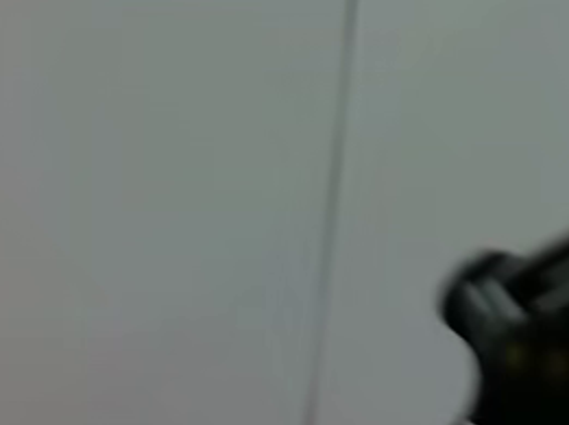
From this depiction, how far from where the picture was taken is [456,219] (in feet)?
2.673

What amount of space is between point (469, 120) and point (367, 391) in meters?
0.185

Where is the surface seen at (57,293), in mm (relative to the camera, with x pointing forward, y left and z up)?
(771, 127, -45)

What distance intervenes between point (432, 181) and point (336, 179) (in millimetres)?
61

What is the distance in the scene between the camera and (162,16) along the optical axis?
0.820 metres

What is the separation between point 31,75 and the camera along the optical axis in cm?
79.9

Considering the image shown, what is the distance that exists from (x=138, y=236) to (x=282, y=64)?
0.140 meters

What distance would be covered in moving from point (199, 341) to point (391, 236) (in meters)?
0.131

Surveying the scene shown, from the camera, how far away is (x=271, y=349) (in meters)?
0.779

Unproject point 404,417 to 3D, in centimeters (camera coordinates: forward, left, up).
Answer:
(77.7, -7.0, -12.0)

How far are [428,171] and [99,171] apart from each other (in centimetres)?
20.0

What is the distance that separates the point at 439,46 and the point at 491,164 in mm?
85

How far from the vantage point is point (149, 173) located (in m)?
0.795

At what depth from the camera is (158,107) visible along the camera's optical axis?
2.644ft

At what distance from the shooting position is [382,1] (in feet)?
2.770

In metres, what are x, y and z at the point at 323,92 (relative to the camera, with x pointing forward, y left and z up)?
(0.823, -0.024, 0.075)

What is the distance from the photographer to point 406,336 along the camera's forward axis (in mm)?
791

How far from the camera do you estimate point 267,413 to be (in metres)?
0.769
